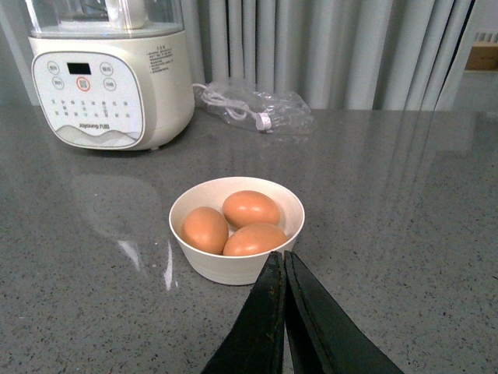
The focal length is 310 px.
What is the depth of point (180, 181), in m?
0.416
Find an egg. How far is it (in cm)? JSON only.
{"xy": [257, 238], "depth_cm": 24.9}
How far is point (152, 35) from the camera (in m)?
0.408
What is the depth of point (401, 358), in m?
0.210
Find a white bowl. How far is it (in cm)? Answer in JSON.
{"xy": [241, 270], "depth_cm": 24.0}
